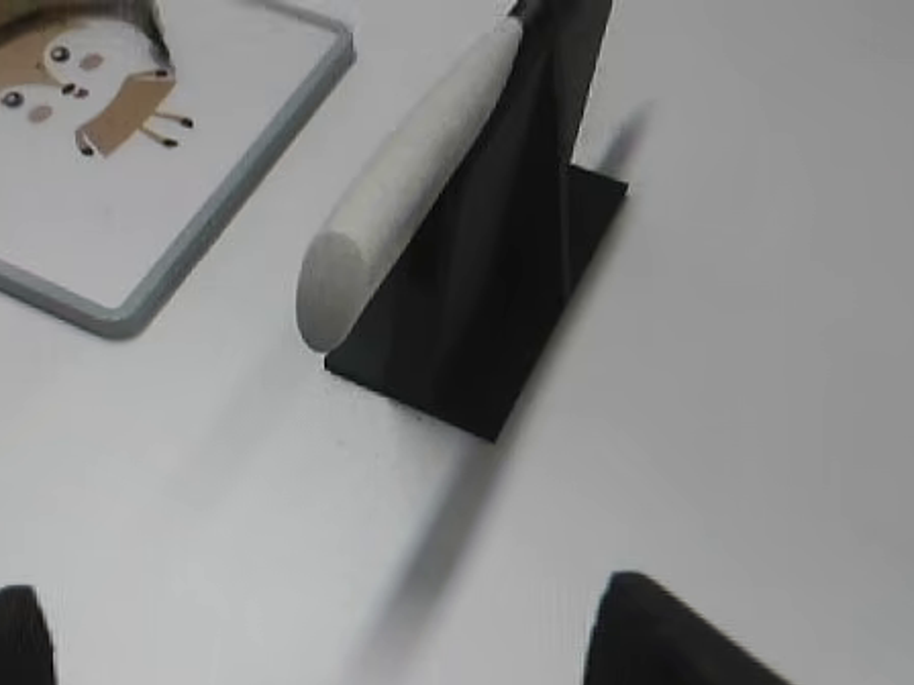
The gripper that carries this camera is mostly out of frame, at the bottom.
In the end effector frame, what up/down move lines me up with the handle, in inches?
1.2 inches up

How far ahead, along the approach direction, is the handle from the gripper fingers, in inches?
6.7 inches

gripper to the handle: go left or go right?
right

